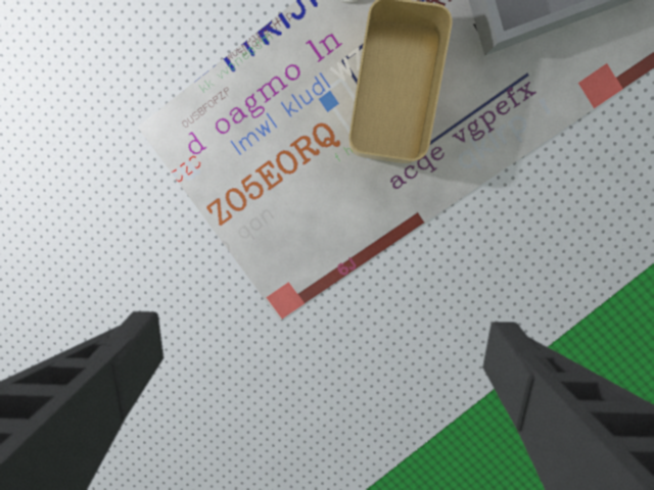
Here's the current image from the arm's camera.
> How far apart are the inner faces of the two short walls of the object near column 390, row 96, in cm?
13.4 centimeters
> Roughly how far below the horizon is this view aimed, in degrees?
81 degrees
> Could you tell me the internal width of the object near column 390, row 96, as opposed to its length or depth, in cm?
7.2 centimeters
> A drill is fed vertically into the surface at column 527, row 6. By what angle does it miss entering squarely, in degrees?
0 degrees
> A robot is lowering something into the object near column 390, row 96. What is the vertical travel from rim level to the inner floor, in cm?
4.9 centimeters
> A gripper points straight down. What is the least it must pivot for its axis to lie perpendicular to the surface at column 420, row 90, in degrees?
0 degrees
